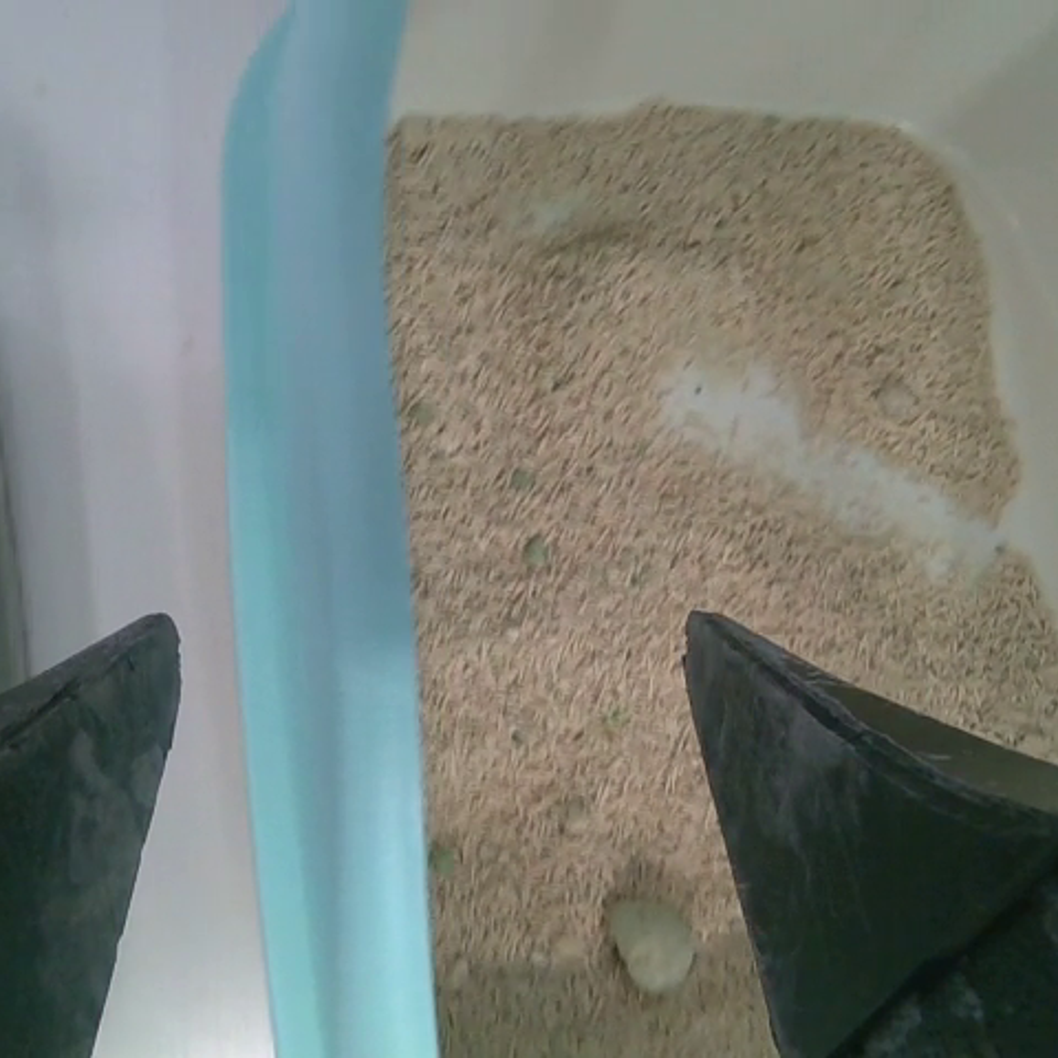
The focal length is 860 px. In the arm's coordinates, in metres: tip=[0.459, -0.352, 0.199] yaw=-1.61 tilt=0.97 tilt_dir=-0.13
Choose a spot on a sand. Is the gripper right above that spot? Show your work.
Sand: at (693, 331)
Where the gripper would land: (417, 633)
Offset right in the image ≈ 0.129 m
Offset up in the image ≈ 0.114 m
Image right, in the arm's axes = (cos(yaw), sin(yaw)) = (cos(-1.61), sin(-1.61)) = (-0.039, -0.999)
Image up, in the arm's axes = (-sin(yaw), cos(yaw)) = (0.999, -0.039)
Move = offset right × image right + offset up × image up = 0.129 × (-0.039, -0.999) + 0.114 × (0.999, -0.039) = (0.109, -0.133) m
New position = tip + move = (0.459, -0.352) + (0.109, -0.133) = (0.568, -0.485) m
Length of the move = √(0.109² + (-0.133)²) = 0.172 m
Lined up (within 0.02 m)? 0.172 ≥ 0.02, so no
